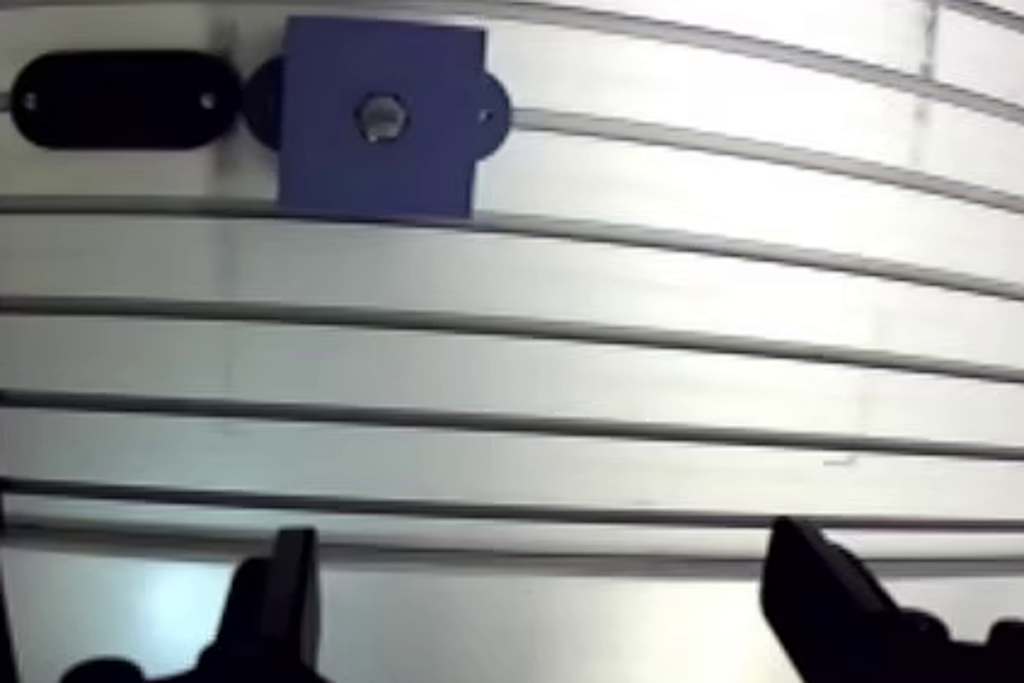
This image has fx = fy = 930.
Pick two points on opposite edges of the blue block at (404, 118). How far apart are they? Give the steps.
True size ~ 11.6 cm
Edges: (244, 113), (508, 122)
Size in the image = sqrt((508 - 244)**2 + (122 - 113)**2) = 264 px
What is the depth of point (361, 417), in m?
0.461
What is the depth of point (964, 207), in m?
0.415
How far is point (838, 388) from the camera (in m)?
0.457
